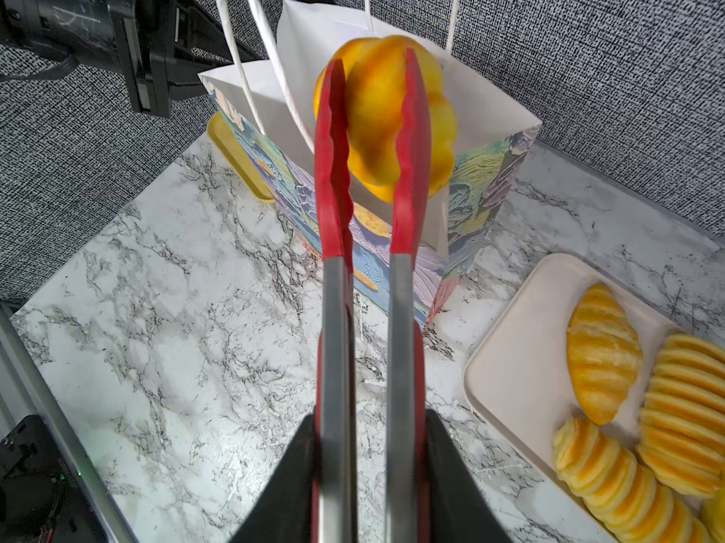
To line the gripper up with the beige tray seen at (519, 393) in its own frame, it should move 18 cm to the right and 21 cm down.
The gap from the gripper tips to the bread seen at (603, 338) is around 35 cm.
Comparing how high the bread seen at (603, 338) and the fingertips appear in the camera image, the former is higher.
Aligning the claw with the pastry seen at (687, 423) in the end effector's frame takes 31 cm to the right and 18 cm down.
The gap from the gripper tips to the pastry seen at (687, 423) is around 39 cm.
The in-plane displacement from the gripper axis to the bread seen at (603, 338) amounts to 25 cm to the right and 13 cm down.
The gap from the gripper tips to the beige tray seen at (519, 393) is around 34 cm.
